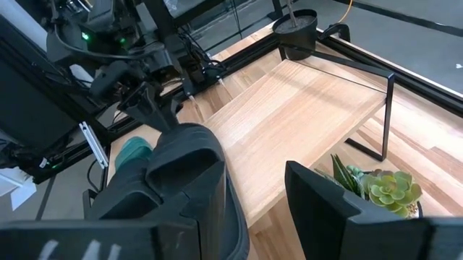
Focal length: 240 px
In the wrist camera image, the vertical offset of the small succulent at (x=393, y=191) from the gripper's pointing line is 12cm down.
The left-right offset of the small succulent at (x=393, y=191) with respect to the end effector is 18cm to the right.
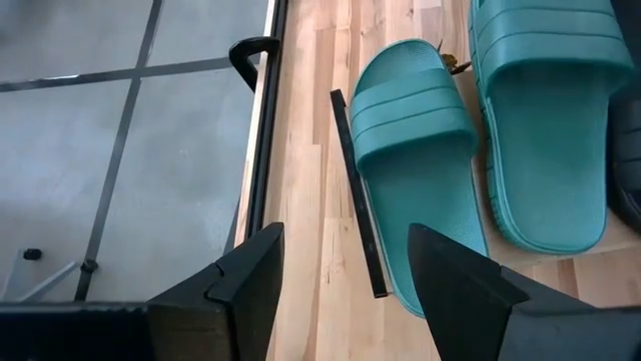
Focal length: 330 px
In the wrist camera image, the vertical offset of the strap at (x=408, y=109) from the gripper's pointing line is 2cm up.
The left-right offset of the strap at (x=408, y=109) with respect to the end effector is 6cm to the right.
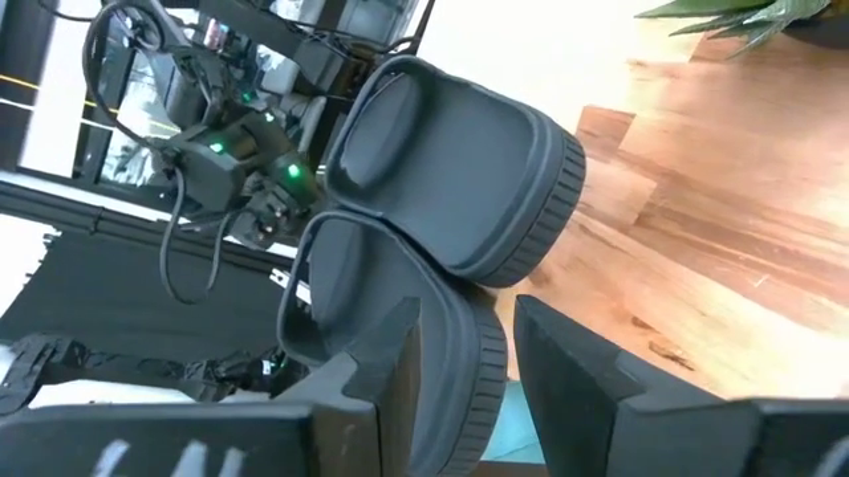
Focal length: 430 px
In the wrist camera image, the vertical offset of the small succulent at (x=747, y=21) from the gripper's pointing line is 8cm up.
The left-right offset of the small succulent at (x=747, y=21) with respect to the end effector is 13cm to the right.
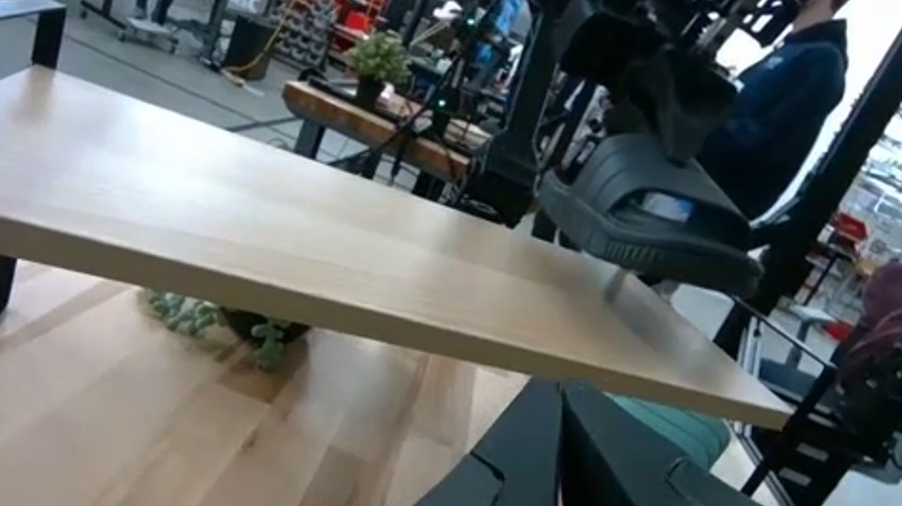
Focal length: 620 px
The left-right offset of the black slide at (x=691, y=250) with respect to the end effector is 9cm to the right.
